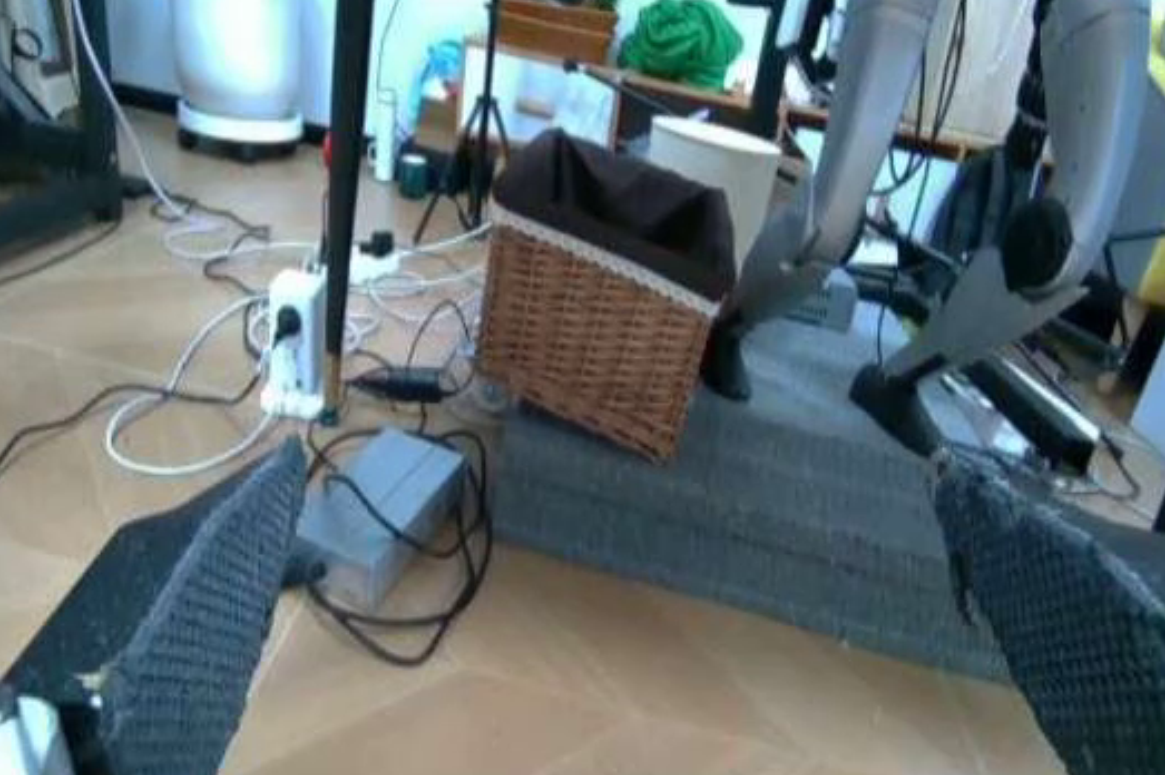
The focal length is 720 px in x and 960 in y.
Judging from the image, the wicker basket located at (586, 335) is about 29.1 cm long.
